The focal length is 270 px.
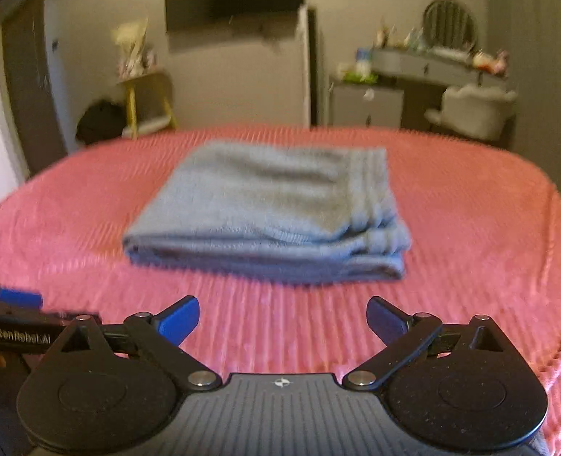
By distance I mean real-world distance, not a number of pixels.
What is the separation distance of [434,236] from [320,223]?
178mm

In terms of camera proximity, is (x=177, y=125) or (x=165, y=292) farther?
(x=177, y=125)

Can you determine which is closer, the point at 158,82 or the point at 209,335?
the point at 209,335

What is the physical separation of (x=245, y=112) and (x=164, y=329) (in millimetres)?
2075

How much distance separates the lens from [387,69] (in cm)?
129.6

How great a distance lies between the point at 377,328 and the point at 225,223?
195mm

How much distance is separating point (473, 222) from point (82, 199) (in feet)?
2.490

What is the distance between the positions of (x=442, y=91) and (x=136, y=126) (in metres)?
2.058

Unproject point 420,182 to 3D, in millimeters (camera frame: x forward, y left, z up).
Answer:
(449, -255, 86)

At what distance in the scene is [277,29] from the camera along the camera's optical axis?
5.044ft

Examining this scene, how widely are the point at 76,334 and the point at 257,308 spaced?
20.7 centimetres

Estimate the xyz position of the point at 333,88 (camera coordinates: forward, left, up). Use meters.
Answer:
(1.361, -0.290, 0.784)

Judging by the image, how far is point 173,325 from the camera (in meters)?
0.100

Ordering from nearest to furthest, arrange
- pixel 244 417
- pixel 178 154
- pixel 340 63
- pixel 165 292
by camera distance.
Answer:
pixel 244 417 → pixel 165 292 → pixel 178 154 → pixel 340 63

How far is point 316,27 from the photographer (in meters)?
1.305

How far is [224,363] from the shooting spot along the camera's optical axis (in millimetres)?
216

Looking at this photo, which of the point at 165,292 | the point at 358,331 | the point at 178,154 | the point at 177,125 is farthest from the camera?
the point at 177,125

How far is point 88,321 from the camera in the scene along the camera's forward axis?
7.4 centimetres

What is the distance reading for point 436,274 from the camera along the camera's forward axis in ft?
0.915

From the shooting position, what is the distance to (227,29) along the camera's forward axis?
1.556 m

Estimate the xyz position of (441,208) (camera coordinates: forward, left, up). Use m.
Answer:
(0.383, -0.257, 0.033)

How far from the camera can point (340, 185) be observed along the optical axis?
316 millimetres

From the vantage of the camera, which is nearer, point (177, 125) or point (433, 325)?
point (433, 325)
